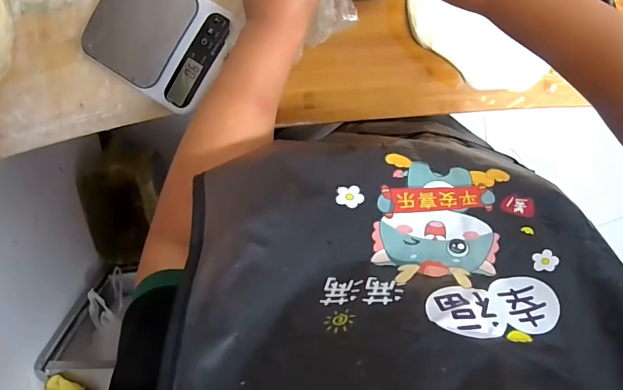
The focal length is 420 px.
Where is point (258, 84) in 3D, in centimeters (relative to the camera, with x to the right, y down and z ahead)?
(-4.5, -8.9, 32.8)

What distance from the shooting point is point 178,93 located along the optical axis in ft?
1.53

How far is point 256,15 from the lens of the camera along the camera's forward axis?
1.126ft

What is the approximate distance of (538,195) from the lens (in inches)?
9.95

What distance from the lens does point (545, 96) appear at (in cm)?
49.1

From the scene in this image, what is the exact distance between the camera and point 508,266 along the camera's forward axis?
221 mm

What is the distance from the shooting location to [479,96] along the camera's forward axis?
1.611 feet

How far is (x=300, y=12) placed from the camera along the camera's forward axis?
340mm

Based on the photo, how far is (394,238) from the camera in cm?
24.9

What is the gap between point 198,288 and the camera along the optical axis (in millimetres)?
209

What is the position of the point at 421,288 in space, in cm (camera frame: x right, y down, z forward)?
(5.7, 5.0, 20.9)
